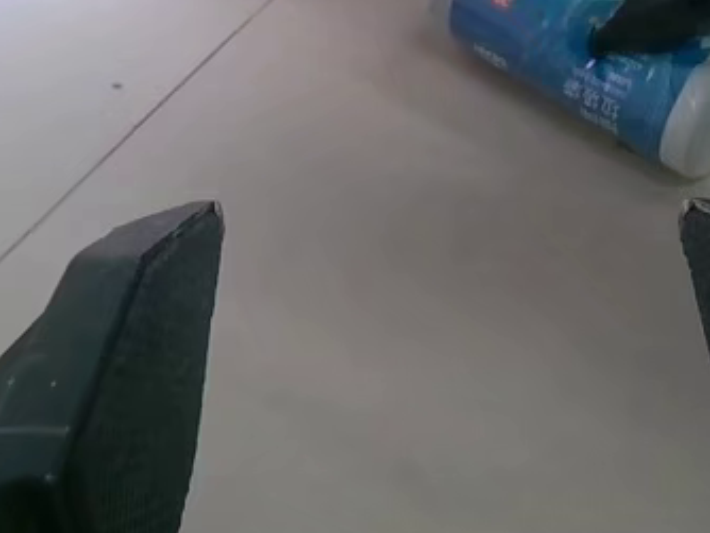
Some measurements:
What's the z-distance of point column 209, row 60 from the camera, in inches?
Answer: 15.6
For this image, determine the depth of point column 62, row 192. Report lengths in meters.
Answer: 0.351
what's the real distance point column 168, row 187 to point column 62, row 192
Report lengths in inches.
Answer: 1.8
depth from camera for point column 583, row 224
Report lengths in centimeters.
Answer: 31.3
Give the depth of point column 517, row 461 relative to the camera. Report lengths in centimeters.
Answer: 25.3
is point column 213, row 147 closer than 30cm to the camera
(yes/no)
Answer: No.
